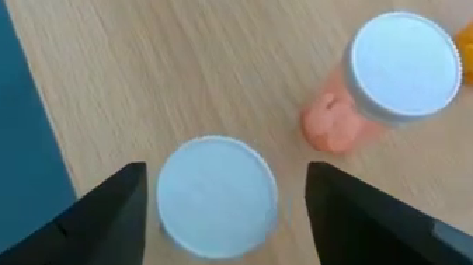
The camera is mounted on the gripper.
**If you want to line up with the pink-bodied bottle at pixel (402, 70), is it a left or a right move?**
Right for the pink-bodied bottle at pixel (402, 70).

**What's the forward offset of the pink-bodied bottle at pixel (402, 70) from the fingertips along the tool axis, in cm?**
Around 0.6 cm to go.

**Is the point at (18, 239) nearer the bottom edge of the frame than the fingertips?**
Yes.

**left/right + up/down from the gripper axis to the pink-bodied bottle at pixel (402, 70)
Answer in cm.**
Go 3.7 cm to the right and 2.7 cm up.

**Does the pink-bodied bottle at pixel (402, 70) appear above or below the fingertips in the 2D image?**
In the 2D image, the pink-bodied bottle at pixel (402, 70) is above the fingertips.

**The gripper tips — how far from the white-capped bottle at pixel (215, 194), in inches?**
My estimate: 0.5 in.

